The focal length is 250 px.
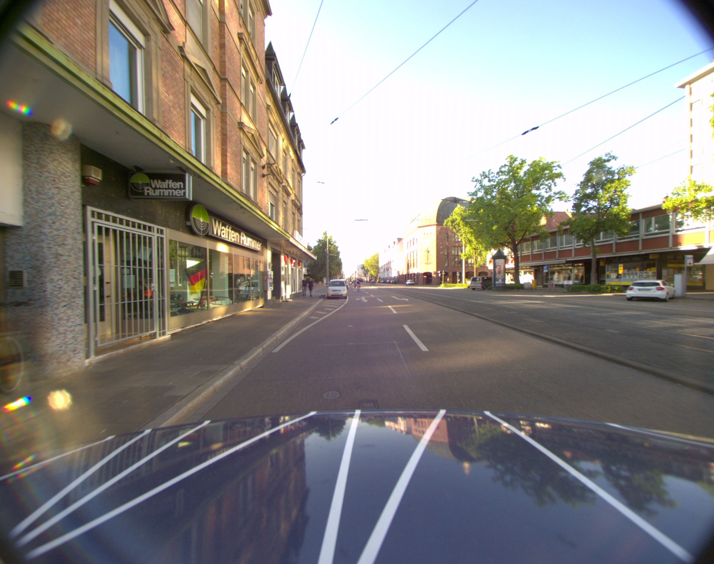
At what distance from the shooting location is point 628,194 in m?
22.1

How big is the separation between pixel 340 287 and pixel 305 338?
13.8m

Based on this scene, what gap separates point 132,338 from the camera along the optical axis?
572 centimetres

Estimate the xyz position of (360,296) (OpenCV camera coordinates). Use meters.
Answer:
(0.22, 1.12, 23.87)

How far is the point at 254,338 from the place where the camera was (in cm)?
700

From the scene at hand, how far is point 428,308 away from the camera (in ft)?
42.9

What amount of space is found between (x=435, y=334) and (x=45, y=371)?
25.1ft

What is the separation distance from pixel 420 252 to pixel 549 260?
35.6 meters

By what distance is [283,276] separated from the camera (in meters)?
17.2

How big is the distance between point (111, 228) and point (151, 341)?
2.61 m

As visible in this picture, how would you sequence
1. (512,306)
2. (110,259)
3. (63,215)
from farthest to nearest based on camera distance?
(512,306)
(110,259)
(63,215)

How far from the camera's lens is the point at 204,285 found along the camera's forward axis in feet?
29.9

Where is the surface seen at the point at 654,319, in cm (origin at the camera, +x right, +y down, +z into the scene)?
(999, 117, 845)

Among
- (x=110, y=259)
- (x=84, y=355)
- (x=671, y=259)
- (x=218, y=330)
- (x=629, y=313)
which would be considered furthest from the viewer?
(x=671, y=259)

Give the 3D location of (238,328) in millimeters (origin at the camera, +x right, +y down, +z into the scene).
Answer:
(-3939, 1444, 8275)

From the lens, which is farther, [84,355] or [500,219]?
[500,219]

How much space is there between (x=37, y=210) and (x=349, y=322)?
7.79 metres

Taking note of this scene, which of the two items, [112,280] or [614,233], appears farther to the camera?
[614,233]

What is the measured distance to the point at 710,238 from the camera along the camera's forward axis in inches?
784

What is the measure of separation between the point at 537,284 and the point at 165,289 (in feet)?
155

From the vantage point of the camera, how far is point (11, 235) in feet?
11.3

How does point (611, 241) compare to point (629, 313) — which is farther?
point (611, 241)

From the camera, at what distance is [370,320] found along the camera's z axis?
982 centimetres
